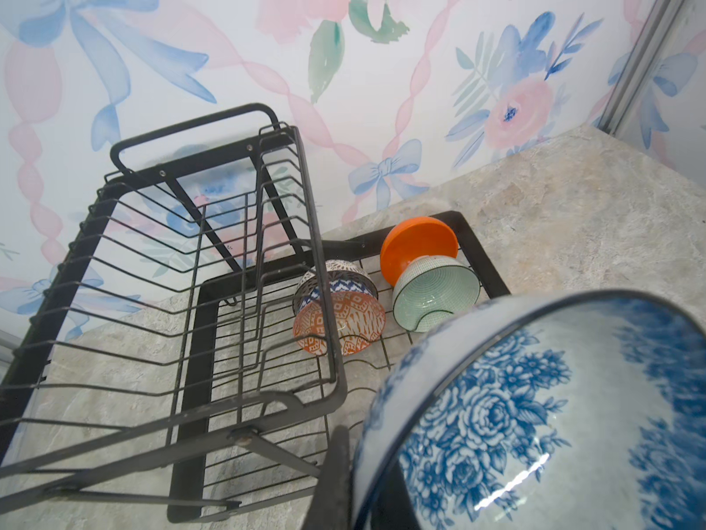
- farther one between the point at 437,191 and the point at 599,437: point at 437,191
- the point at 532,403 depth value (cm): 12.1
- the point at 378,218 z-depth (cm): 56.9
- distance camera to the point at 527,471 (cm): 12.0
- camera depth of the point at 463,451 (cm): 12.0
